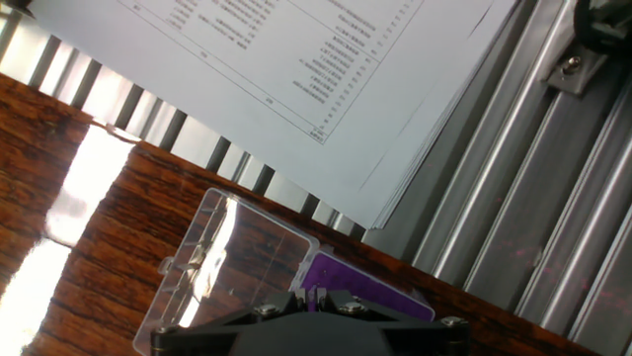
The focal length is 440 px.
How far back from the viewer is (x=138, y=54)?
1.135 ft

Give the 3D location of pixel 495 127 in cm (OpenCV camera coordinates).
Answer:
(12.6, -3.3, 32.0)

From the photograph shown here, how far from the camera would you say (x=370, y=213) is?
1.061ft

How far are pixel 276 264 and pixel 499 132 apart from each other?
0.614 feet

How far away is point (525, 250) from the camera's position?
31.5 centimetres

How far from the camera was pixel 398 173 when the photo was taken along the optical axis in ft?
1.060

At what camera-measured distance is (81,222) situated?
1.131ft

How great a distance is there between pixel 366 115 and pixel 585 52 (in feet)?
0.505

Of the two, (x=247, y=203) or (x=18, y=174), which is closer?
(x=247, y=203)

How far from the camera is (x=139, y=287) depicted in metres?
0.339

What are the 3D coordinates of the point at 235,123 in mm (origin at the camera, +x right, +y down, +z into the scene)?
(-63, -38, 335)

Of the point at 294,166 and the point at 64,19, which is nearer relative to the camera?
the point at 294,166

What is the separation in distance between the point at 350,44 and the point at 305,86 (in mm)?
45

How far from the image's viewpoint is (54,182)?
1.142 ft

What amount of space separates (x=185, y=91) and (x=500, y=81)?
0.232 meters

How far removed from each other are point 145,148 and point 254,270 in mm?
125

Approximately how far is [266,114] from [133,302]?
17.3cm

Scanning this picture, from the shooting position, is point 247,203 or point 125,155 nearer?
point 247,203

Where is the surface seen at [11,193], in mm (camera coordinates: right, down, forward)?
(-241, 15, 351)

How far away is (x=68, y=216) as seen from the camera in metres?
0.346

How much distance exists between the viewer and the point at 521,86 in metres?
0.319
